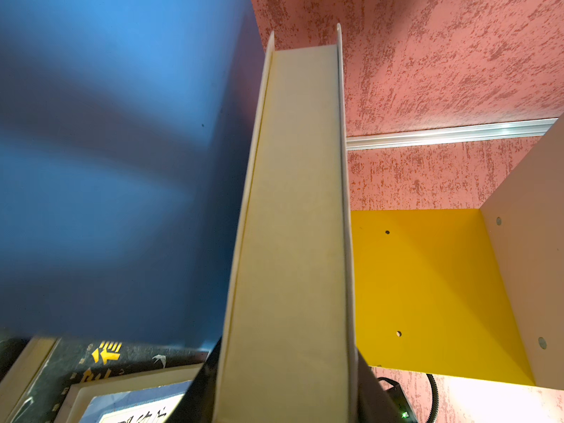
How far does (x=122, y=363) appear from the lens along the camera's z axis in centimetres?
19.6

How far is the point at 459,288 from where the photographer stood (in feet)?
0.987

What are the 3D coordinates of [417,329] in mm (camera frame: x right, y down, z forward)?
(166, 135, 291)

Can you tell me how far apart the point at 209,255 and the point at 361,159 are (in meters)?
0.772

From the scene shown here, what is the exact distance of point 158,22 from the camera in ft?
0.257

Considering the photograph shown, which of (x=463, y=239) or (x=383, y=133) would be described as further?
(x=383, y=133)

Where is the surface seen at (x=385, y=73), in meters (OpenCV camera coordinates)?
(0.193, -0.241, 0.441)

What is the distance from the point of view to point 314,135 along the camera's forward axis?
105mm

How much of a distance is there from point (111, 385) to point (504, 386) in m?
0.956

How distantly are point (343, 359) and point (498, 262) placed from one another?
1.140ft

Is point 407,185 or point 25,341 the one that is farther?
point 407,185

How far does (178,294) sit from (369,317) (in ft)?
0.943

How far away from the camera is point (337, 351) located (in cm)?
7.1

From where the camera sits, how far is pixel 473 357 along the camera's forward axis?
0.874 feet

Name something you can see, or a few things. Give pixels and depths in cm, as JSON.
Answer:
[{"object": "large white book", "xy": [295, 219], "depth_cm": 9.0}]

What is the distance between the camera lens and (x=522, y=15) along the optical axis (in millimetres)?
315

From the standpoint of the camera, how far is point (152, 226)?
2.92 inches

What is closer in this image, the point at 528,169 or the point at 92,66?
the point at 92,66
